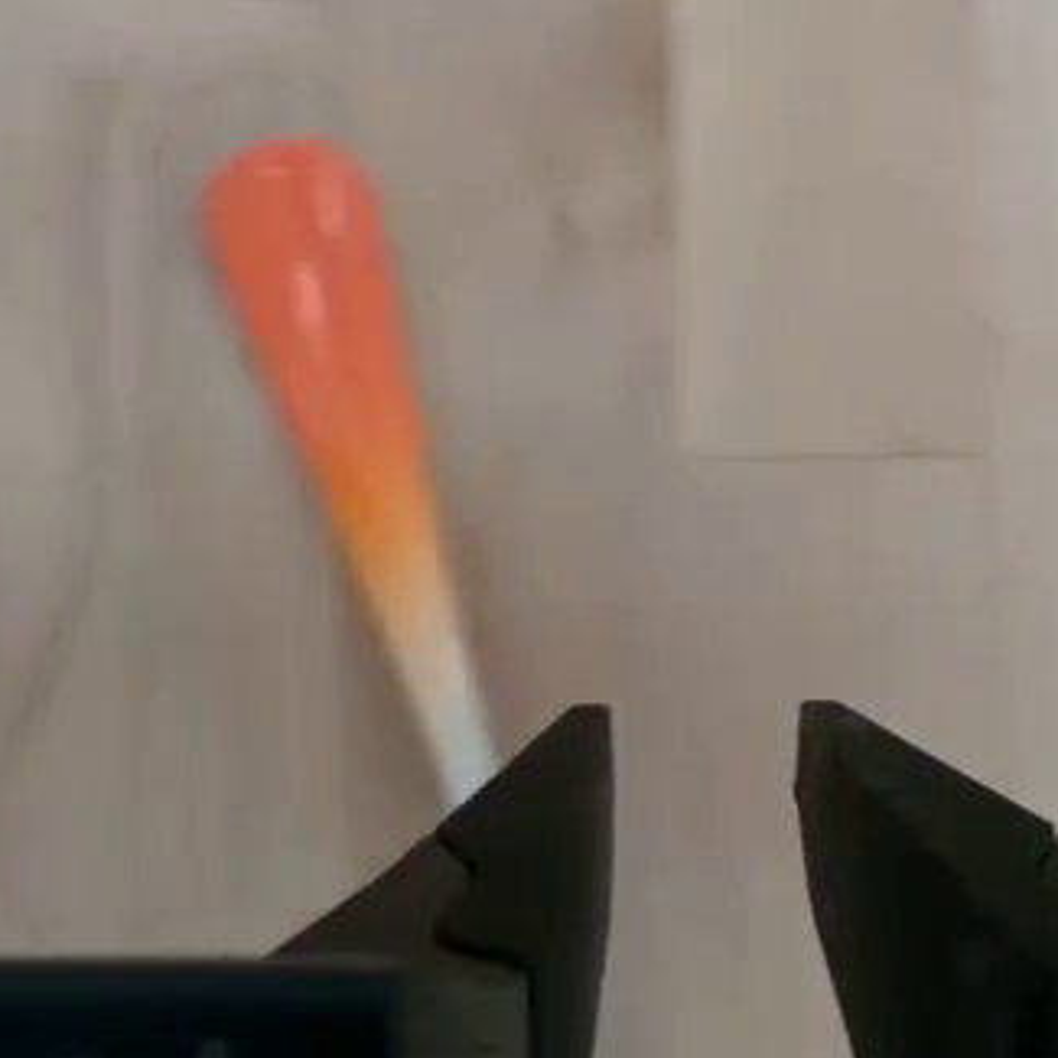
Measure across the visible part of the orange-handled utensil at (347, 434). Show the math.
Actual size ≈ 8.2 cm
Endpoints: (274, 141), (430, 767)
Size in the image = √((430 − 274)² + (767 − 141)²) = 645 px
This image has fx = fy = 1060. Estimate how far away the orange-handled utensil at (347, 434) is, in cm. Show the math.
Depth = focal length × actual size / size in the image = 1060 × 8.2 / 645 = 13.5 cm
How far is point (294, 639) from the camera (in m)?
0.135
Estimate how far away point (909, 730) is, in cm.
15.9
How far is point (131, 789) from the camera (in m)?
0.130
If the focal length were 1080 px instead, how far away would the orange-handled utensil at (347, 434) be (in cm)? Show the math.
Depth = focal length × actual size / size in the image = 1080 × 8.2 / 645 = 13.7 cm
